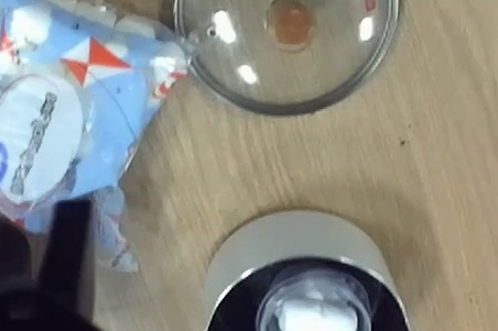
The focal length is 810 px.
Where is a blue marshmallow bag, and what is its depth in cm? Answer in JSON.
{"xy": [83, 65], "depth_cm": 59.7}
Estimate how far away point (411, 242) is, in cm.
71.4
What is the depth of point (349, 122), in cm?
67.1
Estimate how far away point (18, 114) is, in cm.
60.8
